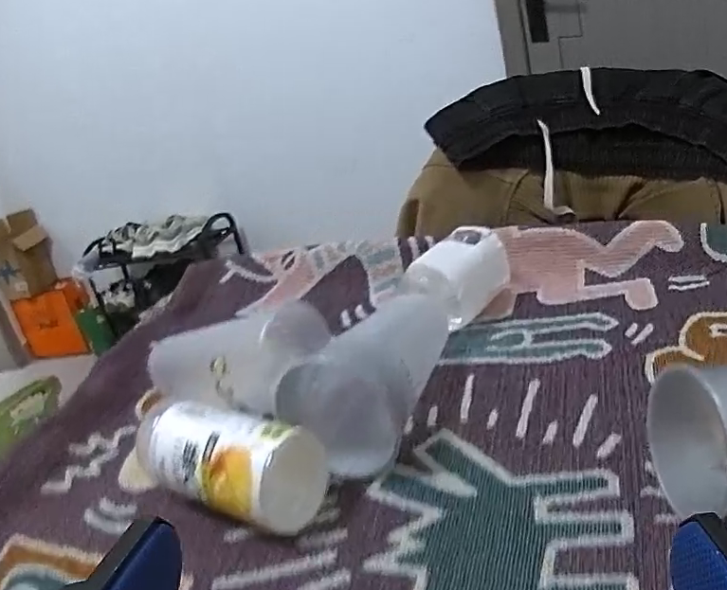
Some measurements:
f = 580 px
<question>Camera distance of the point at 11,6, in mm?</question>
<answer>1944</answer>
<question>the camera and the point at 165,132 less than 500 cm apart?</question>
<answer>Yes</answer>
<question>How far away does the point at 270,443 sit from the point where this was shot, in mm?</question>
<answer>313</answer>
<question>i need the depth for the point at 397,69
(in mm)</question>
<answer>1739</answer>
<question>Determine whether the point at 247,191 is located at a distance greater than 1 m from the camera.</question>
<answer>Yes</answer>
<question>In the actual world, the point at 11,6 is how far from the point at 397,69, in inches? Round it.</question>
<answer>68</answer>
